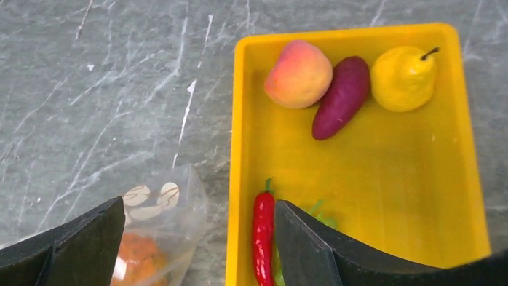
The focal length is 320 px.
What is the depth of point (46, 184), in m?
0.469
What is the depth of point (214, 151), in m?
0.431
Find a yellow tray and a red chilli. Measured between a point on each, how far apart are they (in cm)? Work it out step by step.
Yellow tray: at (391, 172), depth ≈ 37.8 cm
Red chilli: at (264, 199), depth ≈ 37.4 cm
Difference across the image ≈ 15.7 cm
Depth difference = 37.8 − 37.4 = 0.4 cm
Total distance = √(difference across the image² + depth difference²) = √(15.7² + 0.4²) = 15.7 cm
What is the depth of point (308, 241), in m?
0.095
